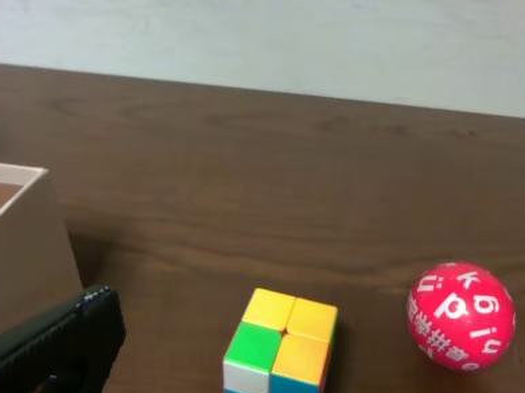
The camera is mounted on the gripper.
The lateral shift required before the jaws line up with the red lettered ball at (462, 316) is 8 centimeters right.
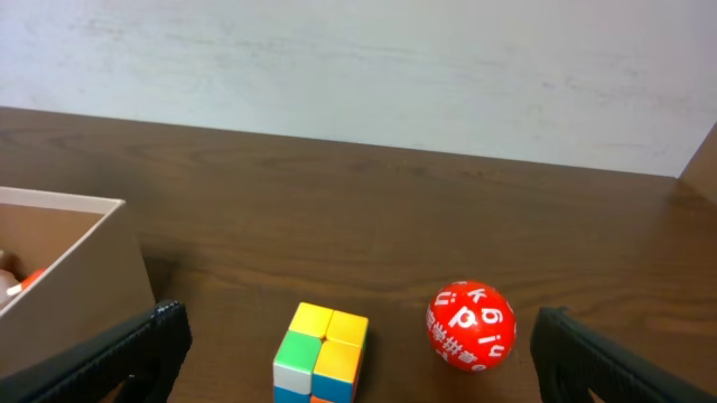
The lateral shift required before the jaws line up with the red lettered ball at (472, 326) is 8 centimeters right.
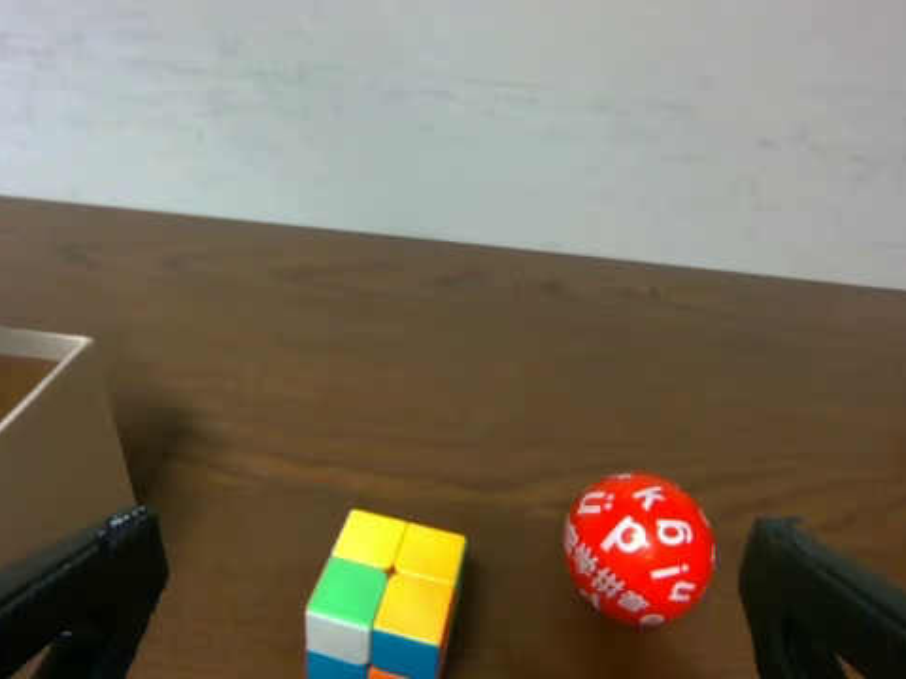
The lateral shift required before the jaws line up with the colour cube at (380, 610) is 2 centimeters left.
